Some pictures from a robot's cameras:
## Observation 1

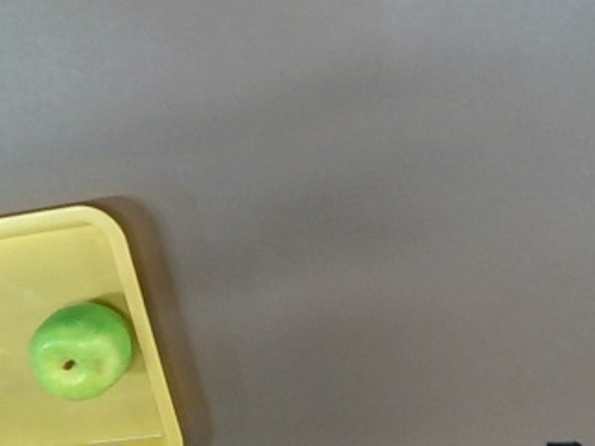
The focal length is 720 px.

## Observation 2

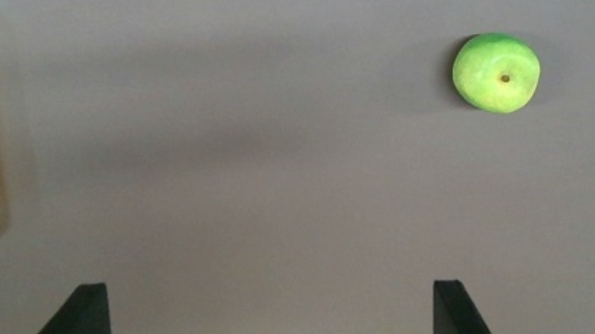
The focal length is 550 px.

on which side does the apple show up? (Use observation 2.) right
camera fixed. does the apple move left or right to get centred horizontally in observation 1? right
